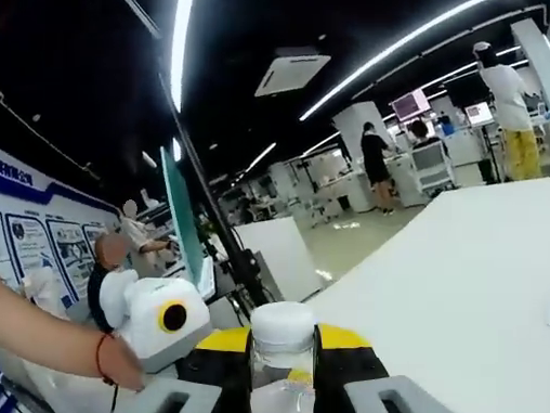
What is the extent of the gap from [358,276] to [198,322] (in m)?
0.407

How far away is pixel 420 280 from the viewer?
0.342m

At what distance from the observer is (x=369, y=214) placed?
3.771 m

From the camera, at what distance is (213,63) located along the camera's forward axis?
90.07 inches

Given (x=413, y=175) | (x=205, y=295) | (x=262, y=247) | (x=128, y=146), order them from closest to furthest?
(x=205, y=295) < (x=262, y=247) < (x=413, y=175) < (x=128, y=146)

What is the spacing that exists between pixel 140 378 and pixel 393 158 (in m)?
3.585

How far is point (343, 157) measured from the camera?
16.252ft

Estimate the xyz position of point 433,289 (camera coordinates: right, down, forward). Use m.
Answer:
(0.266, 0.134, 0.296)

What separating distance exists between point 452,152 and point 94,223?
22.776 ft

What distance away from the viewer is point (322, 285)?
207.3 centimetres

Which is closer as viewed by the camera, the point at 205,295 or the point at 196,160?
the point at 205,295

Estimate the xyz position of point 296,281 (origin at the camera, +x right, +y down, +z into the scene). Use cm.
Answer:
(18.2, 64.5, 189.7)

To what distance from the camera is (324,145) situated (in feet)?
17.062

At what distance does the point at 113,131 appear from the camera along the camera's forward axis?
247.7 centimetres

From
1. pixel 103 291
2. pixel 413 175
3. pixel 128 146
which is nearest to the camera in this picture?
pixel 103 291

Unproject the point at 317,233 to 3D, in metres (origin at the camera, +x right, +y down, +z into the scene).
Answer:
(0.777, 0.487, 4.081)

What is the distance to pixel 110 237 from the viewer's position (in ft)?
4.359

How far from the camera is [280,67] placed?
8.670 ft

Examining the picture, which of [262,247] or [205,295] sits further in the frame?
[262,247]

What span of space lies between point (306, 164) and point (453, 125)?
139.25 inches

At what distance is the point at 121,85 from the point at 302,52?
7.402 ft

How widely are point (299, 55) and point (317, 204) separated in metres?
3.030

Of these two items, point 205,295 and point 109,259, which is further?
point 109,259
